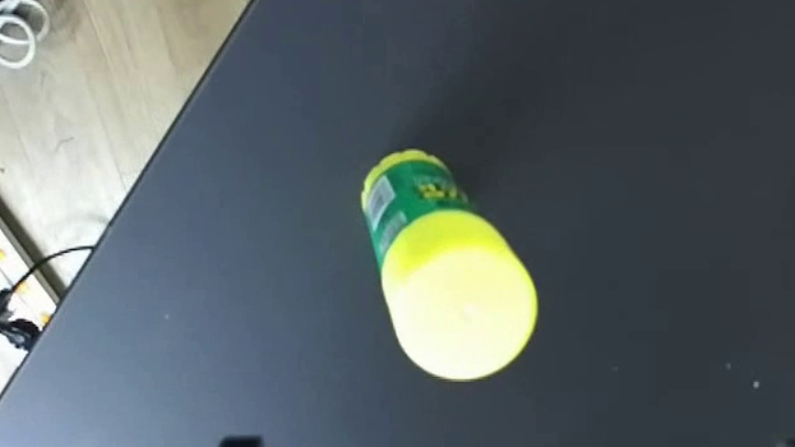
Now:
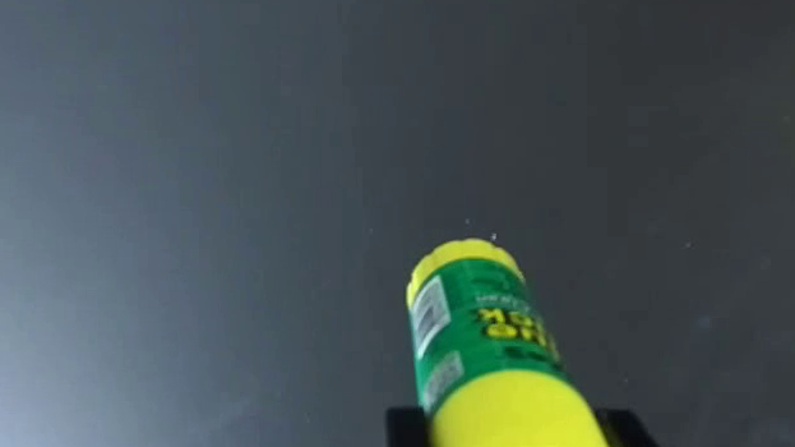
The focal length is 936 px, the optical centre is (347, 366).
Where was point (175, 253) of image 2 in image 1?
[386, 384]
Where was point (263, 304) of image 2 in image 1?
[477, 445]
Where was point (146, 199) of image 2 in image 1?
[361, 323]
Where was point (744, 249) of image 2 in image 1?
out of view
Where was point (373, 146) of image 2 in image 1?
[628, 277]
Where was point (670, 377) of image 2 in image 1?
out of view
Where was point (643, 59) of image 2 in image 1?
out of view
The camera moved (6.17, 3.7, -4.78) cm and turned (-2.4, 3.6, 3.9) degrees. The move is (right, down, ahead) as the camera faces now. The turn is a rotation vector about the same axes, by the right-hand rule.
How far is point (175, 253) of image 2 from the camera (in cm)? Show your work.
Same point in image 1: (386, 384)
Lens distortion: small
Corrected for the turn = (386, 384) rotated by (2.4, -3.6, -3.9) degrees = (327, 344)
Disparity in x = 327 − 175 = 152 px
Pixels from centre = 327 − 347 = -20 px
Depth = (focal length × move right − pixels from centre × move ahead) ÷ disparity = (936 × 6.17 − (-20) × (-4.78)) ÷ 152 = (5775.12 − 95.6) ÷ 152 = 5679.52 ÷ 152 = 37.4 cm
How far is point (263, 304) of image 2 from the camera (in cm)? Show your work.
Same point in image 1: (477, 445)
Lens distortion: small
Corrected for the turn = (477, 445) rotated by (2.4, -3.6, -3.9) degrees = (421, 398)
Disparity in x = 421 − 263 = 158 px
Pixels from centre = 421 − 347 = 74 px
Depth = (focal length × move right − pixels from centre × move ahead) ÷ disparity = (936 × 6.17 − 74 × (-4.78)) ÷ 158 = (5775.12 − (-353.72)) ÷ 158 = 6128.84 ÷ 158 = 38.8 cm
